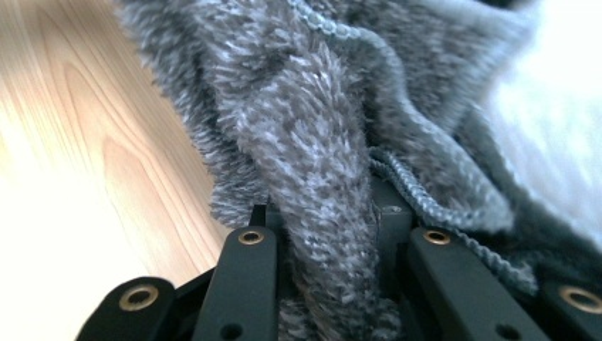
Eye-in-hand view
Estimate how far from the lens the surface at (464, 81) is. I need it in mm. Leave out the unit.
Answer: 76
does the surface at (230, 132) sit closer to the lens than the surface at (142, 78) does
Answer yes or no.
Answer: Yes
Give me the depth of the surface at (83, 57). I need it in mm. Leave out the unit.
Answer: 182
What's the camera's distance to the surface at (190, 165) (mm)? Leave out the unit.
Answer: 159
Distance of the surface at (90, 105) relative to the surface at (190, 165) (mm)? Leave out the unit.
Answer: 72
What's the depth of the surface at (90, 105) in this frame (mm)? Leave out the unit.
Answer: 172
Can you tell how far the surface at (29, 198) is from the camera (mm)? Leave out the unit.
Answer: 156
